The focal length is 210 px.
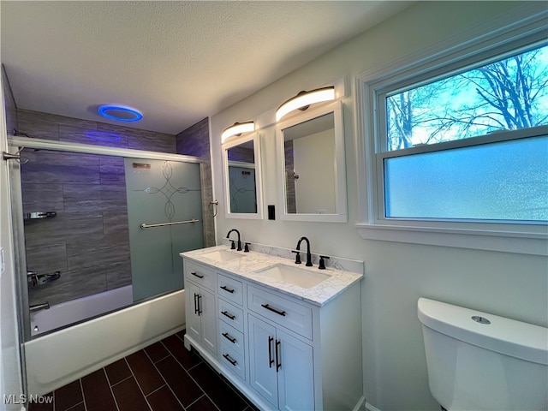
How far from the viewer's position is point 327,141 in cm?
150

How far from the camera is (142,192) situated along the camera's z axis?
7.58 feet

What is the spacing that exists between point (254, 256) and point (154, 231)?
49.8 inches

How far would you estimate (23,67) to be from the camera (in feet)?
4.80

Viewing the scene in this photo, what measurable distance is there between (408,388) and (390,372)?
105mm

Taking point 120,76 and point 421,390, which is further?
point 120,76

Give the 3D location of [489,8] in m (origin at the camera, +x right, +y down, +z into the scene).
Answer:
(0.94, -0.86, 0.93)

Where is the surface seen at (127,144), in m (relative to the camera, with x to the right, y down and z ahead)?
(-1.87, -0.78, 2.73)

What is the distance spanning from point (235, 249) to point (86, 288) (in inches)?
70.3

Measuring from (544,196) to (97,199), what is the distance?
11.6ft

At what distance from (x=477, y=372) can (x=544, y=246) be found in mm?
565

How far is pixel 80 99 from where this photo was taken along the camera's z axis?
1.96 metres

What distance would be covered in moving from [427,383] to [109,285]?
10.1 feet

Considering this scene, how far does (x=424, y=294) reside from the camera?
1141 mm

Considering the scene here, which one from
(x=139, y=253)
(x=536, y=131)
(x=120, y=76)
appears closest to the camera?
(x=536, y=131)

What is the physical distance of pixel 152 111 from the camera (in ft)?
7.50

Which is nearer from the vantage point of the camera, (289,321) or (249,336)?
(289,321)

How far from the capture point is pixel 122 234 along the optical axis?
264cm

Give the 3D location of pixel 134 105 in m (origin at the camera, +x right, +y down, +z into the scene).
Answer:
(-1.39, -0.99, 2.12)

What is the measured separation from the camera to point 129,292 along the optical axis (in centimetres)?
245

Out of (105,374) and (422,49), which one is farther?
(105,374)

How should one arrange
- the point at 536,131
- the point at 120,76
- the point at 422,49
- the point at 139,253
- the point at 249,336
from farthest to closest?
the point at 139,253 > the point at 120,76 > the point at 249,336 > the point at 422,49 > the point at 536,131

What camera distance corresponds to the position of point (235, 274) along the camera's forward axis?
1441 mm
